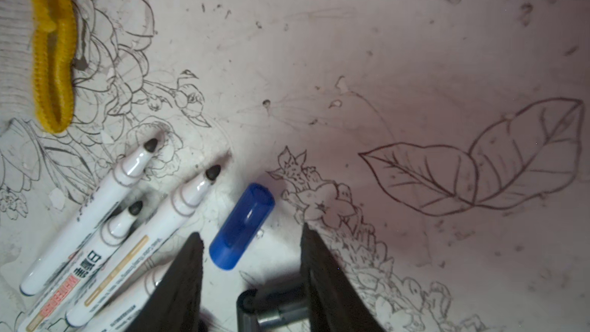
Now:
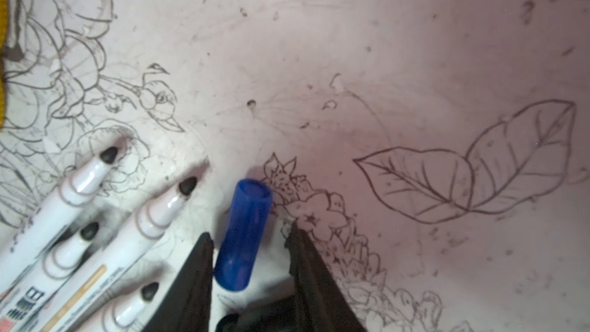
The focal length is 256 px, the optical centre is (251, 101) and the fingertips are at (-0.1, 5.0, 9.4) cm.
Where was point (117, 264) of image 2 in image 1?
[157, 235]
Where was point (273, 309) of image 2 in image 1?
[286, 286]
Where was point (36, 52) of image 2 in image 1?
[97, 63]
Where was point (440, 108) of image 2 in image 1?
[440, 107]
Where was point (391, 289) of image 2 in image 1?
[398, 277]
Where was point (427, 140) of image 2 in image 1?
[429, 136]
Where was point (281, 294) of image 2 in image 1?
[296, 273]
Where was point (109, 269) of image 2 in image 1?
[150, 239]
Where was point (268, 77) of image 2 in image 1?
[280, 80]
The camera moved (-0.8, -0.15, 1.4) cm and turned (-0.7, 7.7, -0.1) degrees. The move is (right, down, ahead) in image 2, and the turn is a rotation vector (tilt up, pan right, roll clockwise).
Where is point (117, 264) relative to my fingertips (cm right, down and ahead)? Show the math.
Match in image 1: (157, 235)
Lens distortion: small
Corrected for the turn = (157, 235) rotated by (0.7, -7.7, 0.1) degrees = (116, 239)
Parallax in y = 239 - 264 = -25 px
Pixels from centre = 239 - 101 = 138 px
Depth = (focal length * move down - pixels from centre * move ahead) / parallax = (256 * (-0.15) - 138 * 1.4) / (-25) = (-38.4 - 193.2) / (-25) = -231.6 / (-25) = 9.3 cm
Right of the camera ≈ -4.8 cm
Down from the camera ≈ 5.5 cm
From the fingertips = (right, down, depth) - fingertips = (-4.8, 5.5, 9.3) - (-0.1, 5.0, 9.4) = (-4.7, 0.5, -0.1) cm
Between the fingers? maybe
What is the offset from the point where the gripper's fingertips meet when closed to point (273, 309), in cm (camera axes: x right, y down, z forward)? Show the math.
Match in image 1: (286, 286)
Lens distortion: small
Corrected for the turn = (286, 286) rotated by (0.7, -7.7, 0.1) degrees = (251, 280)
Parallax in y = 280 - 309 = -29 px
Pixels from centre = 280 - 101 = 179 px
Depth = (focal length * move down - pixels from centre * move ahead) / parallax = (256 * (-0.15) - 179 * 1.4) / (-29) = (-38.4 - 250.6) / (-29) = -289 / (-29) = 10.0 cm
Right of the camera ≈ 0.9 cm
Down from the camera ≈ 7.6 cm
From the fingertips = (right, down, depth) - fingertips = (0.9, 7.6, 10.0) - (-0.1, 5.0, 9.4) = (1.0, 2.6, 0.6) cm
Between the fingers? no
